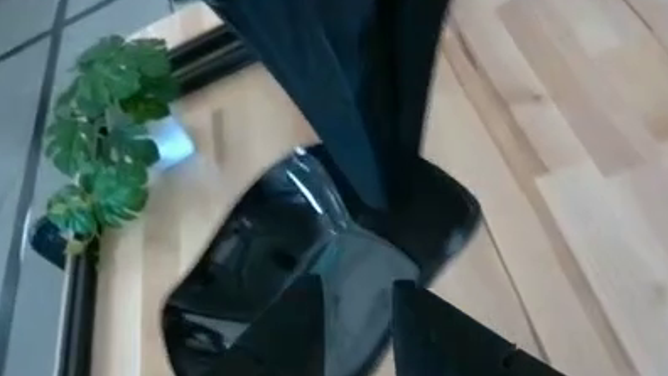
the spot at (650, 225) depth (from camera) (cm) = 36.7
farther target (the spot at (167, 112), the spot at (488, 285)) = spot at (167, 112)
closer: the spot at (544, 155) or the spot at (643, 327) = spot at (643, 327)
